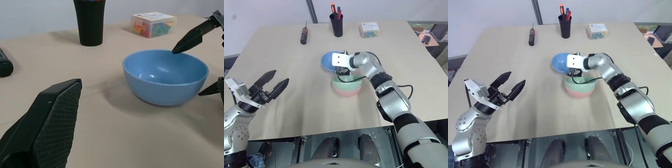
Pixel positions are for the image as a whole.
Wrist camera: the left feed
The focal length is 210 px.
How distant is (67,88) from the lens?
8.7cm

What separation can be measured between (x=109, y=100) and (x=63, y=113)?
0.273 m

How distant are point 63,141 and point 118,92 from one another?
0.961 ft

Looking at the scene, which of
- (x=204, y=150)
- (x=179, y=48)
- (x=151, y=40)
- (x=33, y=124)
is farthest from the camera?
(x=151, y=40)

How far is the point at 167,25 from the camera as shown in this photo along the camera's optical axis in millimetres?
675

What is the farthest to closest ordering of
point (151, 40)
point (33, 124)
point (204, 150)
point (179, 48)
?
point (151, 40) → point (179, 48) → point (204, 150) → point (33, 124)

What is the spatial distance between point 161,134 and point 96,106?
0.364ft

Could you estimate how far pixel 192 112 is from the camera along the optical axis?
31.7cm

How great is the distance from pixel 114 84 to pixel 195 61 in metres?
0.149

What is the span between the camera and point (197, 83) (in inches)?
11.15

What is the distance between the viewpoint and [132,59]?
0.374 meters

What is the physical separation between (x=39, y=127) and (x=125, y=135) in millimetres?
226

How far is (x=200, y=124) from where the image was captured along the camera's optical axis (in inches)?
11.50

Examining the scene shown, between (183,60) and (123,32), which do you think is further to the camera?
(123,32)

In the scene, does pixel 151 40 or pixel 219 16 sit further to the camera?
pixel 151 40

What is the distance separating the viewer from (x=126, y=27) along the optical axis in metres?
0.765

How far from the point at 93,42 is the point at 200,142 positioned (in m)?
0.409

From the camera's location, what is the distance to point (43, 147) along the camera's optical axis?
65 mm

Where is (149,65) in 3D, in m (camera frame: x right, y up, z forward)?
(0.071, 0.036, 0.401)

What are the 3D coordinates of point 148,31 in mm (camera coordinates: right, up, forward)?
(112, 164, 642)

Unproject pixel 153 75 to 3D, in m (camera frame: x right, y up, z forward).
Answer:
(0.079, 0.016, 0.397)

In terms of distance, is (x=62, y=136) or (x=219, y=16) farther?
(x=219, y=16)

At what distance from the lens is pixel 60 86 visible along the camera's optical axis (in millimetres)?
87
